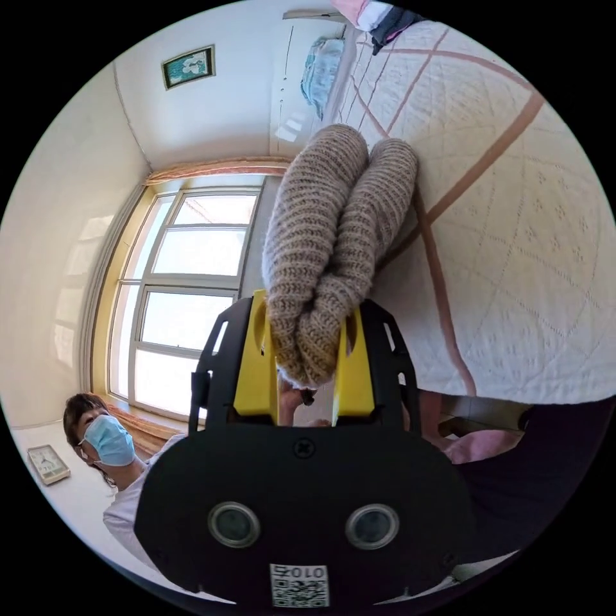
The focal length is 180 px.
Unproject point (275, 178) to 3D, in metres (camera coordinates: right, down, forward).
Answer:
(-0.412, -1.725, 1.861)

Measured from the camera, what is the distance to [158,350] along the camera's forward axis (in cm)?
159.9

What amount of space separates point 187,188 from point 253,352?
3.274 meters

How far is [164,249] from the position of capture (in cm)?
177.6

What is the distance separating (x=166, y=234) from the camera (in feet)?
5.926

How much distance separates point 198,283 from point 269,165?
1.629 meters

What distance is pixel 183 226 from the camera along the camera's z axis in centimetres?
183.7

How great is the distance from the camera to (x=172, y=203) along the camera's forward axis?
1862mm

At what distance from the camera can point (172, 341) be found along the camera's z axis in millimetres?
1658

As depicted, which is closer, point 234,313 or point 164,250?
point 234,313

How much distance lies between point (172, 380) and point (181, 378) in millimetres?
124

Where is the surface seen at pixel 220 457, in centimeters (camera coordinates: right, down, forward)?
(-2.7, 4.3, 4.0)

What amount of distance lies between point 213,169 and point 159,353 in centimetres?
232.4

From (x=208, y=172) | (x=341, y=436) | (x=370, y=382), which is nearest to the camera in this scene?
(x=341, y=436)

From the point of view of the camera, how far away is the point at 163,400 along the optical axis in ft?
4.945

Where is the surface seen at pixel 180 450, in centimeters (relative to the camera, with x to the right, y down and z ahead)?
(-4.2, 4.5, 4.0)

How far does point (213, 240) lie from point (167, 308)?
3.212 feet

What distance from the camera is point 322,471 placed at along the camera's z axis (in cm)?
3.9

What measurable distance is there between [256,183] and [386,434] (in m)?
2.819

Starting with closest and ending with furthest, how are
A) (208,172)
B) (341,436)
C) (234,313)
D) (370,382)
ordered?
(341,436), (370,382), (234,313), (208,172)

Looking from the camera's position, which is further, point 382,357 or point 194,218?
point 194,218

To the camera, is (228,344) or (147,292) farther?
(147,292)

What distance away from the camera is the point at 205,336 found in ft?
5.649
